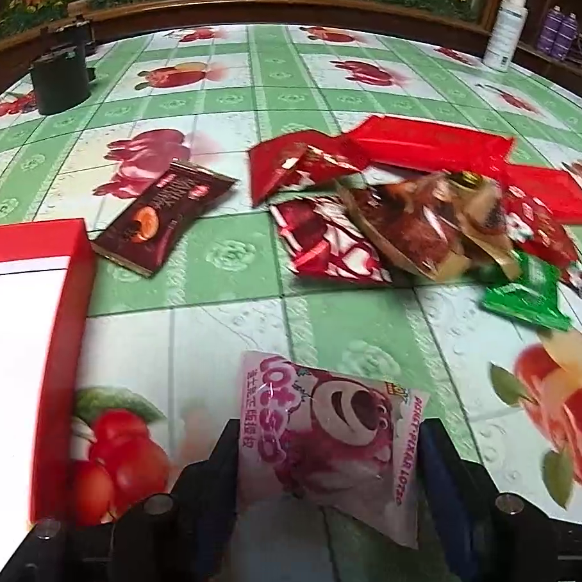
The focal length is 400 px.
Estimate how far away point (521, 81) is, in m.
0.513
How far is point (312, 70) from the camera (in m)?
0.356
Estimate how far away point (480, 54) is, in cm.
114.6
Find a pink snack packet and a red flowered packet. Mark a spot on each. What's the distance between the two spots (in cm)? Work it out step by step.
Pink snack packet: at (332, 439), depth ≈ 10.2 cm
Red flowered packet: at (325, 245), depth ≈ 16.1 cm
Difference across the image ≈ 6.3 cm
Depth difference = 16.1 - 10.2 = 5.9 cm
Straight-line distance = √(difference across the image² + depth difference²) = √(6.3² + 5.9²) = 8.6 cm
